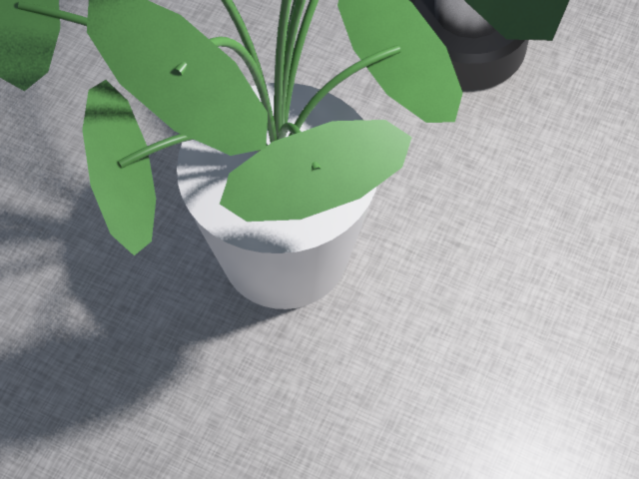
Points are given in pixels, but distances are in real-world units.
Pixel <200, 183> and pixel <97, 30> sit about 0.166 metres from each other.
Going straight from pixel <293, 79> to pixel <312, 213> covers 0.084 metres.
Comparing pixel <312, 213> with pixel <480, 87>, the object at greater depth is pixel <480, 87>.
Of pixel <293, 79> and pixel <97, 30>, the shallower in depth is pixel <97, 30>.
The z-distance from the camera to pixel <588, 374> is 0.676 metres.
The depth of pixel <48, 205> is 0.734 metres.
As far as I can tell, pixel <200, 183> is 0.630 metres from the camera.
